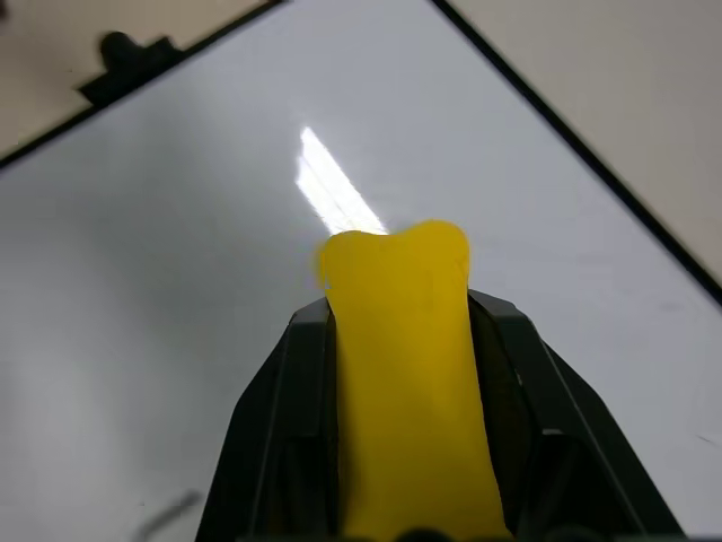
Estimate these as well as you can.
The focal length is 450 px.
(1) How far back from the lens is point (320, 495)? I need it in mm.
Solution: about 62 millimeters
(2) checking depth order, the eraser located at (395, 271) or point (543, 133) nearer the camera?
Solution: the eraser located at (395, 271)
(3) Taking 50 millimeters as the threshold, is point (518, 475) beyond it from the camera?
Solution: yep
